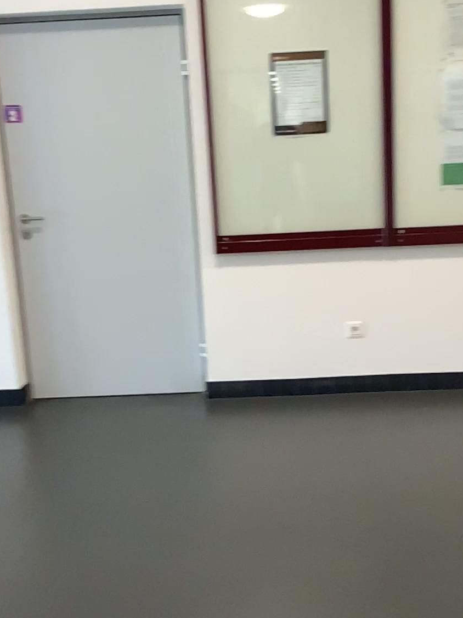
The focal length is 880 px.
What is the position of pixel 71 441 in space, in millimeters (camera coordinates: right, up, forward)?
(-763, -632, 4196)

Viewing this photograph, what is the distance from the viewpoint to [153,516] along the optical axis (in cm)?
332

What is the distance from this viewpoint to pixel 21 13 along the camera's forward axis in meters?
4.41

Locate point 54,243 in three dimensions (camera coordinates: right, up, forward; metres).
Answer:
(-0.95, 0.35, 4.76)

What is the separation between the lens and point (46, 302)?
4.82m

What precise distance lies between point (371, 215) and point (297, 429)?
1.17 m

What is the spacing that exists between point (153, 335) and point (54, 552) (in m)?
1.90

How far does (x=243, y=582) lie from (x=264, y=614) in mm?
212

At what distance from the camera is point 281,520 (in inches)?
127

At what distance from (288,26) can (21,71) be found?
1.41 metres

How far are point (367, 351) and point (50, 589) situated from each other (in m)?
2.36

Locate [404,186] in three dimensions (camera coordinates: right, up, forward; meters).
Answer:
(0.88, 0.62, 4.44)

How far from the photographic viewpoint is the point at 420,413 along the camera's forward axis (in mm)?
4309

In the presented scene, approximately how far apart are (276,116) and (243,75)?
0.86 ft

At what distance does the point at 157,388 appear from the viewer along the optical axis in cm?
488

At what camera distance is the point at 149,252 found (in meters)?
4.73

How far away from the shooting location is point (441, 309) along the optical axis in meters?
4.58

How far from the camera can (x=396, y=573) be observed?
2.77 m
